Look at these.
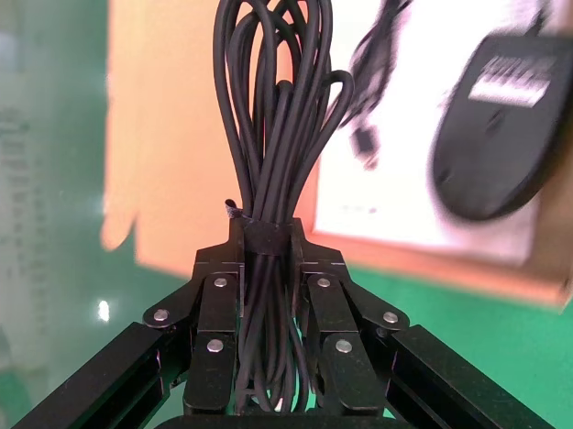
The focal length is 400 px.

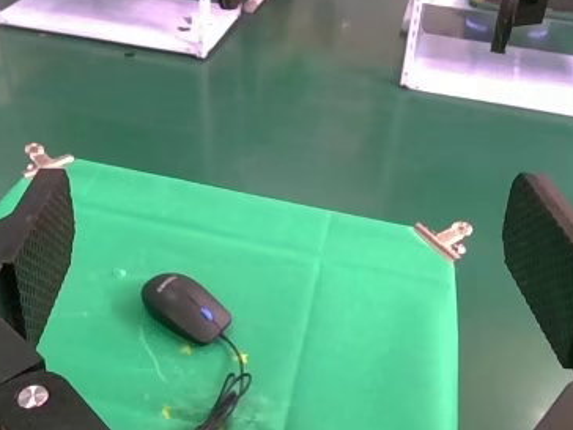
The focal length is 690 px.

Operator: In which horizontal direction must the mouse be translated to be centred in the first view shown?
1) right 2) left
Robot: 2
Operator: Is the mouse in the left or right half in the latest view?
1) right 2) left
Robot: 2
